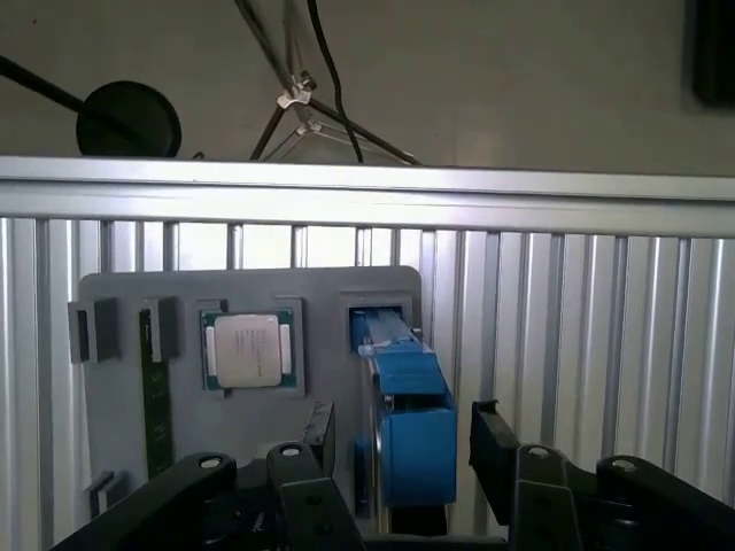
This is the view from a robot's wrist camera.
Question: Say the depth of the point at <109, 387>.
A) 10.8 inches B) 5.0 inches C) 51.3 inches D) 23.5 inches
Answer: A)

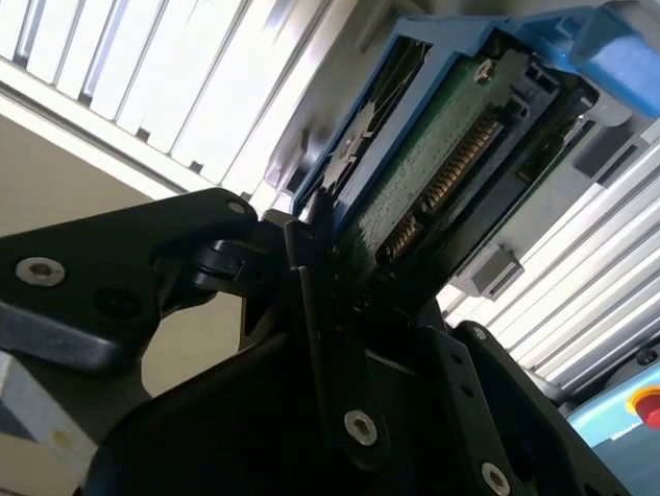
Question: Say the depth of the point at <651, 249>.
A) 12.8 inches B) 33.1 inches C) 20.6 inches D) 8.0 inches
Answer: A)

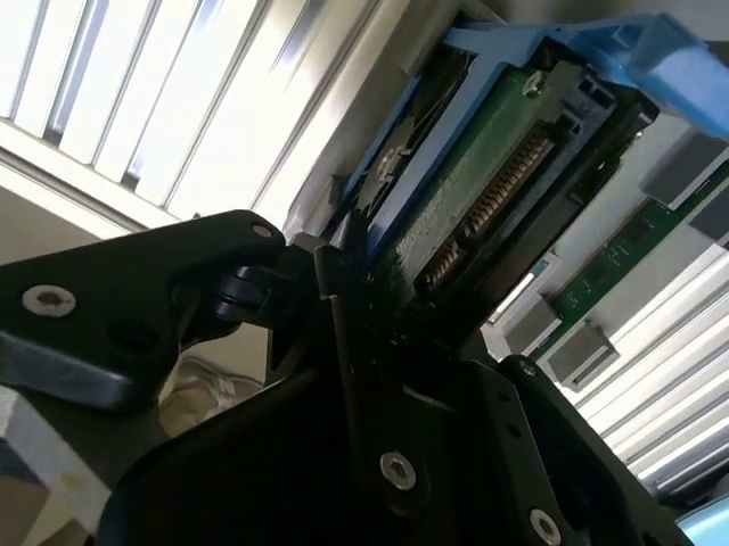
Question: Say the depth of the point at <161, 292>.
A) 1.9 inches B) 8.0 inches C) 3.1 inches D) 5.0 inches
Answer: C)

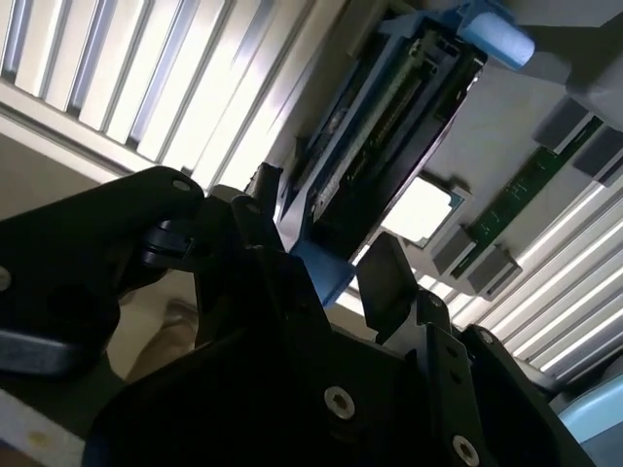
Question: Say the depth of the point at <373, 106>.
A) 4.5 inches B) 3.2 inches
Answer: A)

